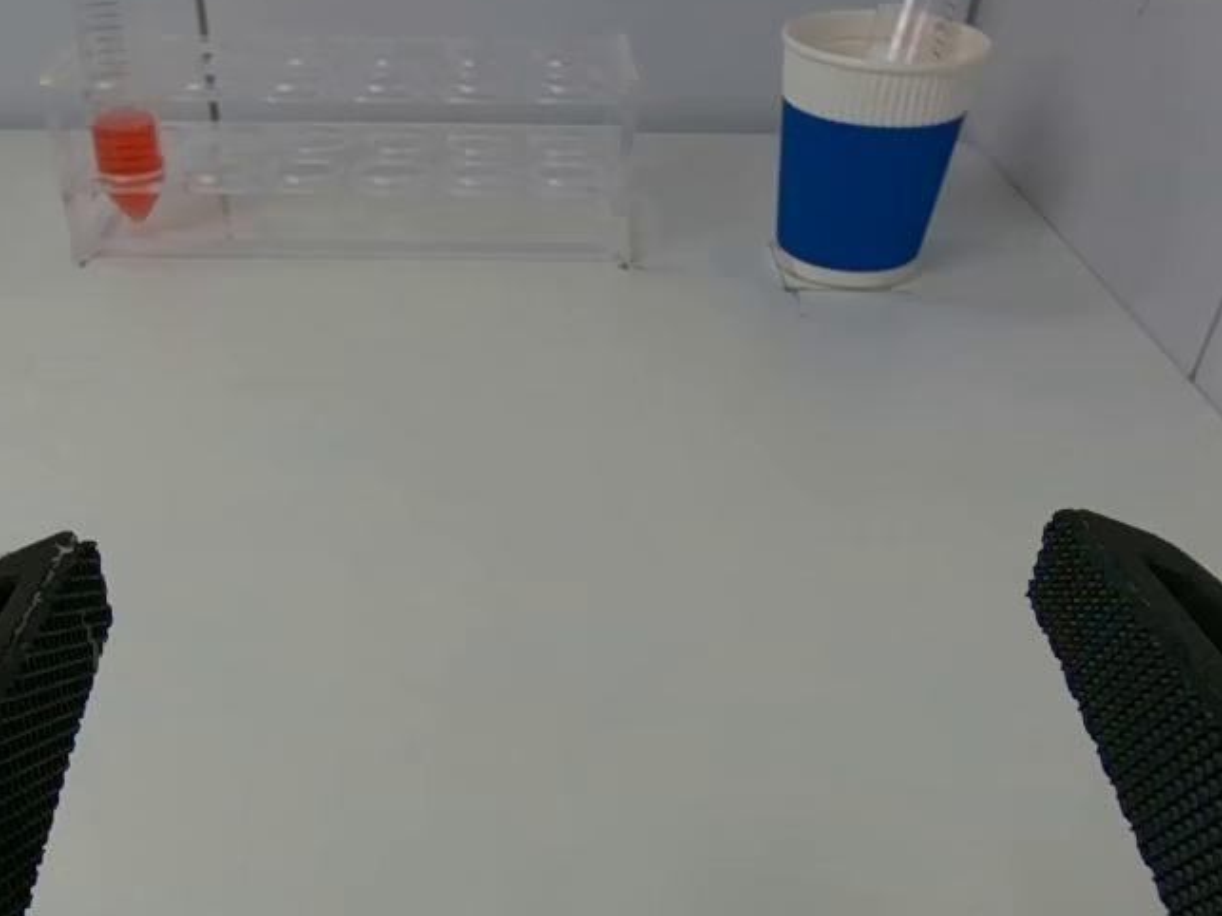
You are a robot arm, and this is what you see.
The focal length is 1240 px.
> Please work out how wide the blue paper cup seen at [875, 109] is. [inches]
2.5in
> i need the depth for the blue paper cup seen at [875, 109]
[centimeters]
45.1cm
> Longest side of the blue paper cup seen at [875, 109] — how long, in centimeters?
11.1cm
